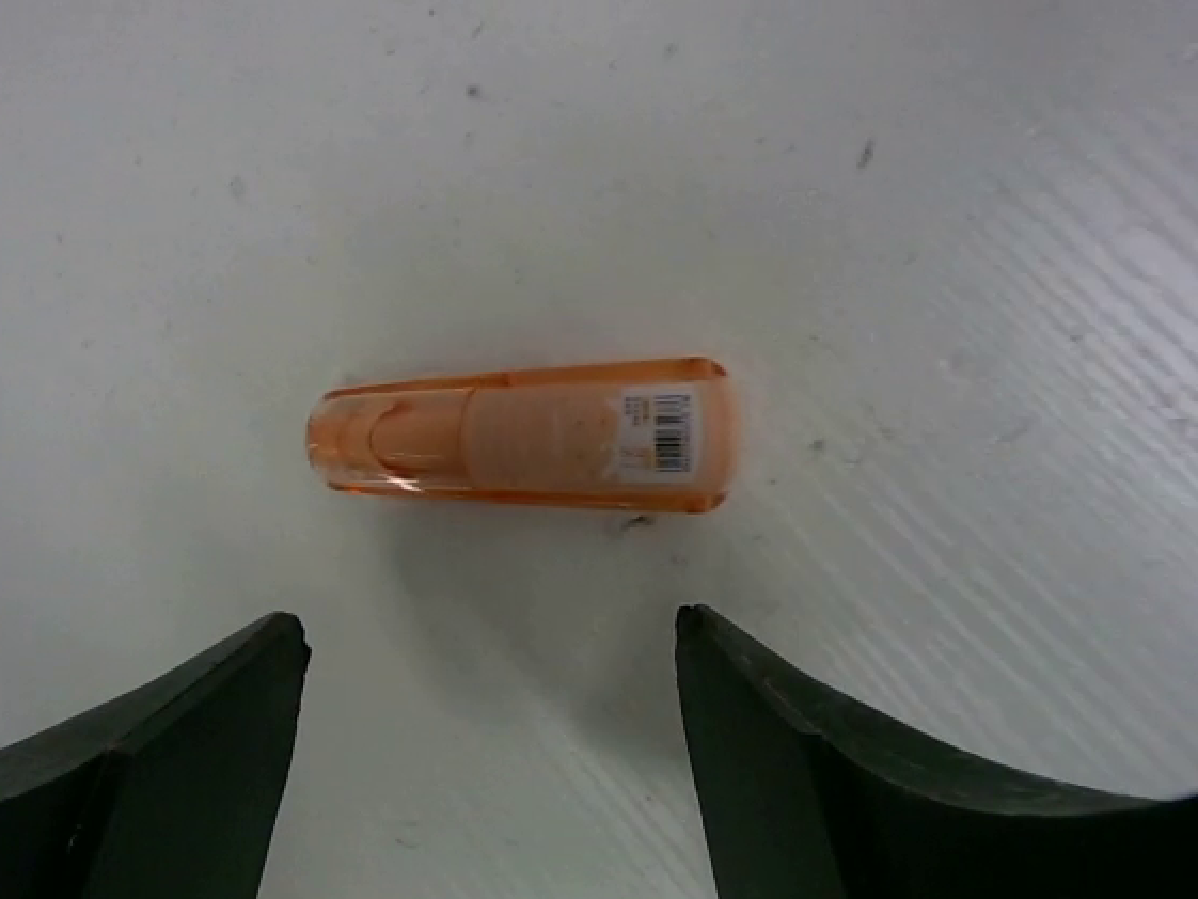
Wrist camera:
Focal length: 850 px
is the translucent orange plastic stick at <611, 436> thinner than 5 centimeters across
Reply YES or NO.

YES

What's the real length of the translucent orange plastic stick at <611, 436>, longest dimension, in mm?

83 millimeters

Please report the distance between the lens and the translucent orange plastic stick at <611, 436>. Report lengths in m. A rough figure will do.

0.14 meters

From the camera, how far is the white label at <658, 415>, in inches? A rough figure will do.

6 inches

